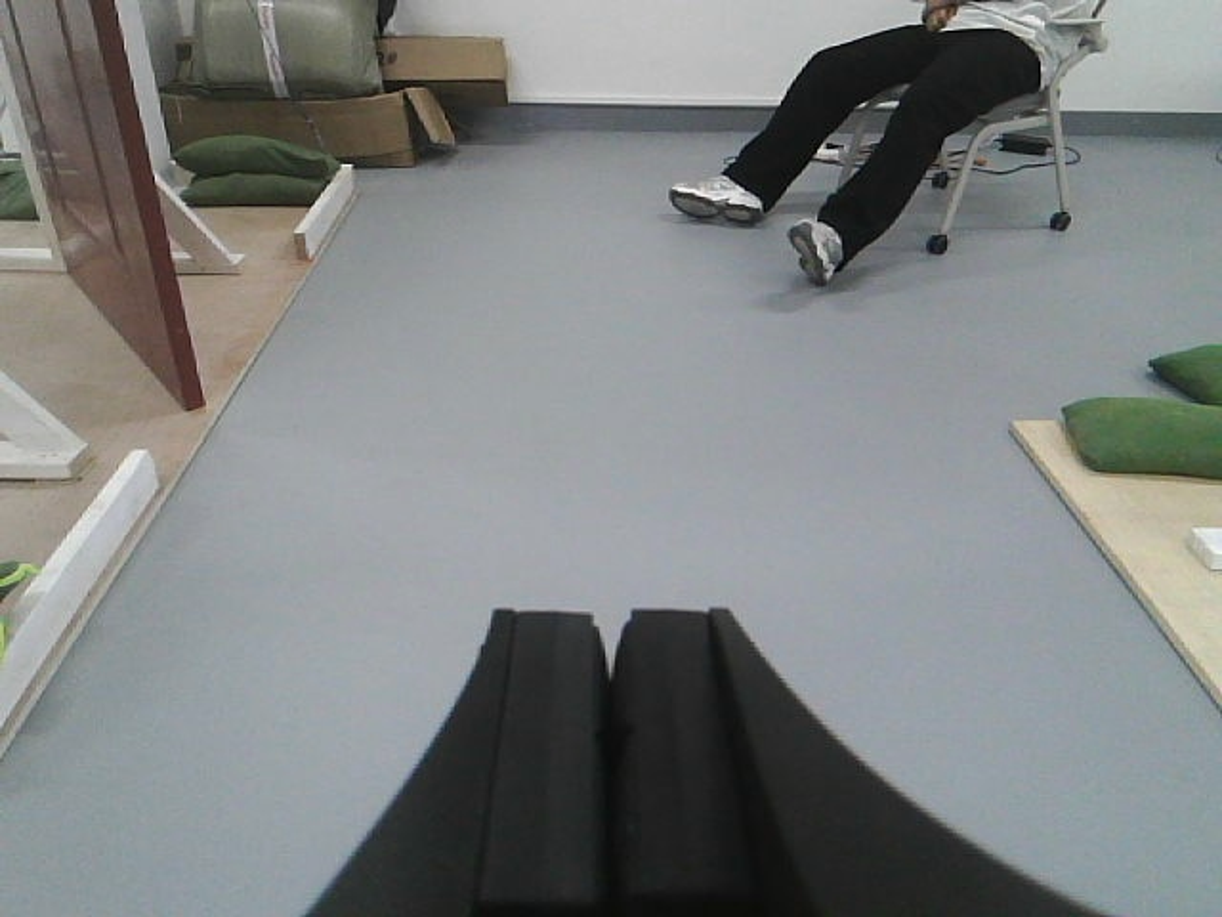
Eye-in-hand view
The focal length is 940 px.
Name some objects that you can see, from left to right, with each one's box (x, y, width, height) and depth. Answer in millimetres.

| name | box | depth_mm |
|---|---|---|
| green sandbag | [0, 159, 38, 63] | 2852 |
| white wooden beam | [0, 451, 158, 304] | 1331 |
| wooden board | [0, 208, 311, 426] | 2135 |
| brown door panel | [0, 0, 204, 409] | 1720 |
| white wooden beam | [0, 48, 67, 225] | 2475 |
| white wooden beam | [155, 174, 89, 101] | 2478 |
| cardboard box | [160, 88, 294, 78] | 3363 |
| green sandbag | [174, 134, 166, 44] | 2925 |
| green sandbag | [179, 172, 148, 34] | 2945 |
| white wooden beam | [294, 164, 61, 96] | 2711 |
| cardboard box | [376, 36, 132, 71] | 3530 |
| white office chair | [838, 0, 269, 254] | 2760 |
| wooden board | [1012, 420, 210, 287] | 1650 |
| green sandbag | [1062, 397, 160, 83] | 1794 |
| green sandbag | [1149, 344, 73, 61] | 2044 |
| small white box | [1190, 527, 32, 44] | 1558 |

